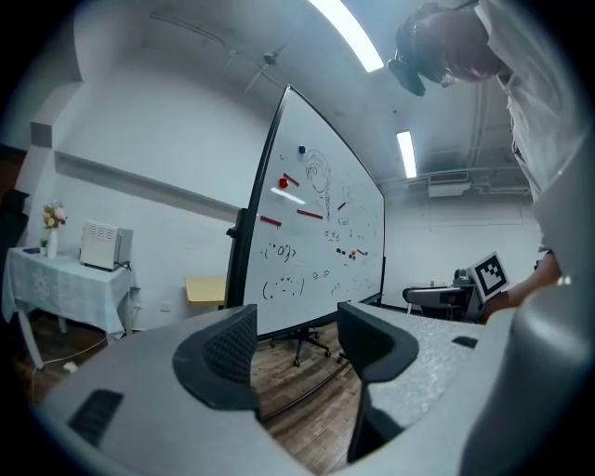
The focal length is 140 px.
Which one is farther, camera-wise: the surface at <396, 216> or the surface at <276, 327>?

The surface at <396, 216>.

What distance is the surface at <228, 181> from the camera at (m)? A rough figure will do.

Approx. 1.4 m.

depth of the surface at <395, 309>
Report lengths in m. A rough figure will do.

Approx. 3.2 m.

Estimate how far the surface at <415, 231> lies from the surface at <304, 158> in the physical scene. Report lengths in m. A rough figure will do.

Approx. 4.2 m.

